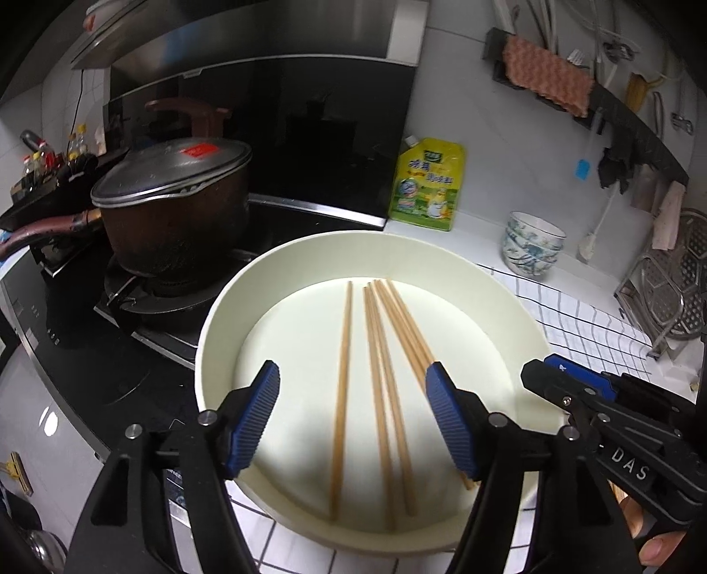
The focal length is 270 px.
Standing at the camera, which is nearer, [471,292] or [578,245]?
[471,292]

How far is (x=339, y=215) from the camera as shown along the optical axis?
0.49 meters

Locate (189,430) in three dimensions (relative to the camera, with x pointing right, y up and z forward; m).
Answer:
(-0.050, -0.041, 0.064)

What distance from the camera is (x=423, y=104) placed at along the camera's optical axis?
15.62 inches

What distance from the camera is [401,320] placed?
0.27 m

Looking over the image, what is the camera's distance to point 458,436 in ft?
0.25

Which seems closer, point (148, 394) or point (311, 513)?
point (311, 513)

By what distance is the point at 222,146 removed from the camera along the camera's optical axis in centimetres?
22.3

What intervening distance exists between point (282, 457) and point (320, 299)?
0.16 metres

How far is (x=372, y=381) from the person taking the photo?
0.714ft

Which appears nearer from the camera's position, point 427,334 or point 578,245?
point 427,334

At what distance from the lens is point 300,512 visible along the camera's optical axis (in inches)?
5.01

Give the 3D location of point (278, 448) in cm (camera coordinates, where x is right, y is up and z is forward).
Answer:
(-5.3, -10.9, 16.6)

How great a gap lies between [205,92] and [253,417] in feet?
1.96

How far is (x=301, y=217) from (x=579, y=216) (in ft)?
1.95

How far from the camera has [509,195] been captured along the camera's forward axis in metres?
0.46

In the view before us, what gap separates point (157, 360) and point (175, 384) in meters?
0.04
